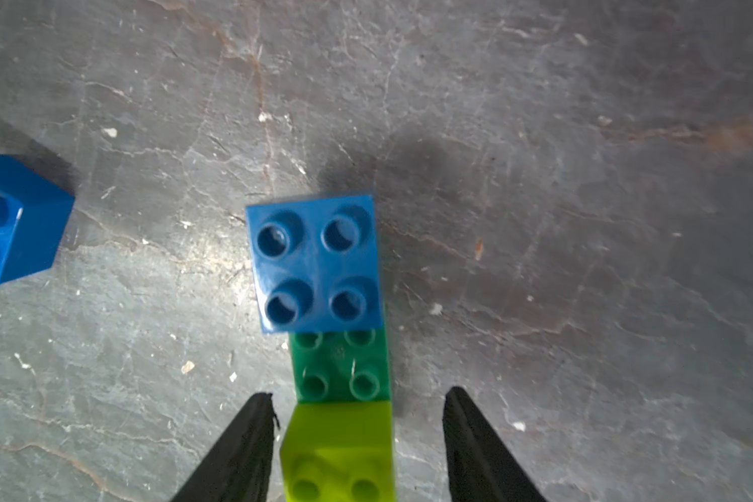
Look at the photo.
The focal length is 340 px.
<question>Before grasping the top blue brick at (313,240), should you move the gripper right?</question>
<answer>no</answer>
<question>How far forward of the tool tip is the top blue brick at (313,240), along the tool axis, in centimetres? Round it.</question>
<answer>1</answer>
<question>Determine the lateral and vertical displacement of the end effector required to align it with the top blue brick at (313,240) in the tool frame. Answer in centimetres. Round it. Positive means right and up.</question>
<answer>[-1, 5]</answer>
